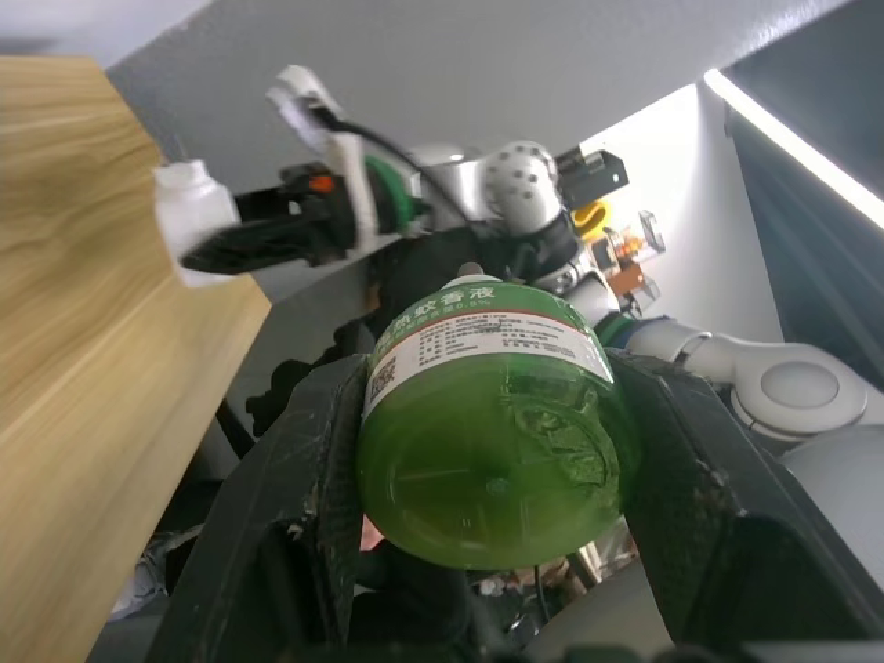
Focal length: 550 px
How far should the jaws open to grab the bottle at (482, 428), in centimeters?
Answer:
3.9
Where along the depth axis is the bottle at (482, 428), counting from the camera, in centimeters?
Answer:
7.1
